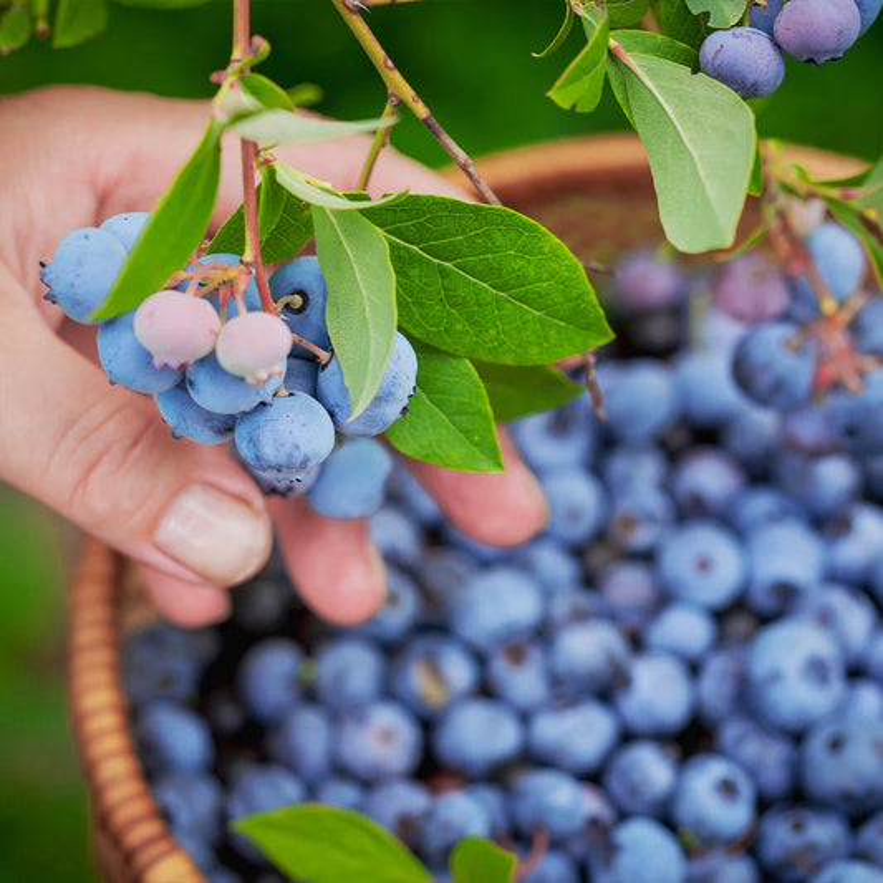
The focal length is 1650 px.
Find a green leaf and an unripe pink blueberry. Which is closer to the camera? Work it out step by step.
Green leaf: at (487, 282), depth ≈ 28.7 cm
Unripe pink blueberry: at (176, 328), depth ≈ 25.7 cm
Comparison: 25.7 < 28.7
Answer: unripe pink blueberry
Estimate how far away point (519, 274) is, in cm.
28.5
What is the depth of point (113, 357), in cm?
26.6
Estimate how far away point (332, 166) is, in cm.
42.6
